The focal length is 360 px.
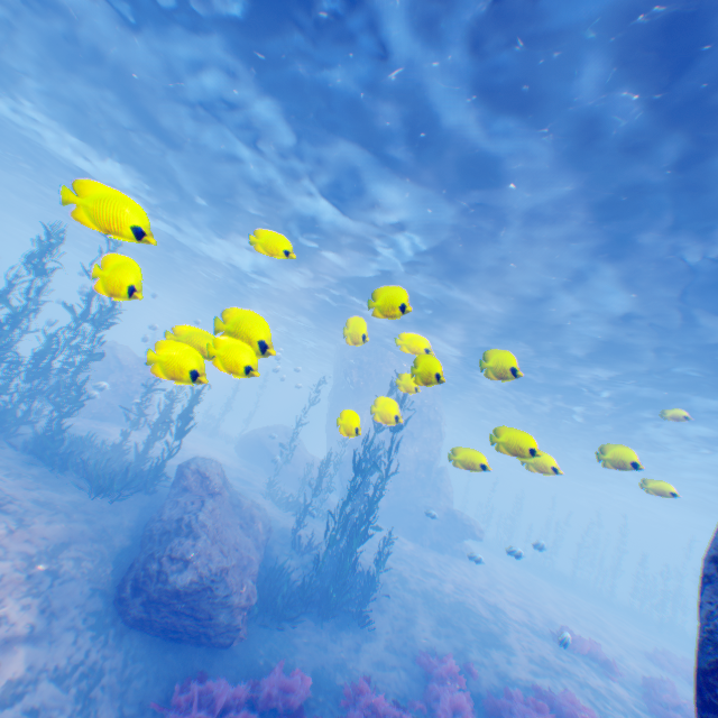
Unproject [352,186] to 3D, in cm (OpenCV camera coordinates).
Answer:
(-22, -621, 1295)

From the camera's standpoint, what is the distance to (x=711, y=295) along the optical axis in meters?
11.1

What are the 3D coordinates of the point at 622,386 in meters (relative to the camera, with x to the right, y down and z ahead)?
(14.16, 1.48, 19.33)

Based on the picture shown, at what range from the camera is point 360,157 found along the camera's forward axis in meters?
11.5

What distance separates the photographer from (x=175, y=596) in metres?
8.49

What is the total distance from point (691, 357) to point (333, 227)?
51.5 ft

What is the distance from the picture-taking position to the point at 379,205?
13336 millimetres

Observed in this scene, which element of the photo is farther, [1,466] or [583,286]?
[583,286]

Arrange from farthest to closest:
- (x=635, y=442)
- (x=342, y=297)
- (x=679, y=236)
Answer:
(x=635, y=442) > (x=342, y=297) > (x=679, y=236)

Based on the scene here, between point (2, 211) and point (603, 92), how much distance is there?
53.6 meters

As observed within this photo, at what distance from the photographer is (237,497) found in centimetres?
1385

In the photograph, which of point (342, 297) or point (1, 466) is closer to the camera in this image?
point (1, 466)

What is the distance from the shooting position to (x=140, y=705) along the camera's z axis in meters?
7.19

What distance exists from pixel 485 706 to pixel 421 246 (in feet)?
49.0

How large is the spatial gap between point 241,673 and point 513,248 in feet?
48.3

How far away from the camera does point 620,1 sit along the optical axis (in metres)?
6.04

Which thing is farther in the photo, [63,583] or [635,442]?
[635,442]

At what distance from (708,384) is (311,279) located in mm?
20472

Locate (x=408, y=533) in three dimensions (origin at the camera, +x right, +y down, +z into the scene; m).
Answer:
(3.58, 12.51, 25.73)

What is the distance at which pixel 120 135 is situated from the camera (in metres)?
15.7

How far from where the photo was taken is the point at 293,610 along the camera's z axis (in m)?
11.5

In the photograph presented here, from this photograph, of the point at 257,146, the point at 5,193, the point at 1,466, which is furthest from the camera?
the point at 5,193

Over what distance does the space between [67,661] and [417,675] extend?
9147 millimetres
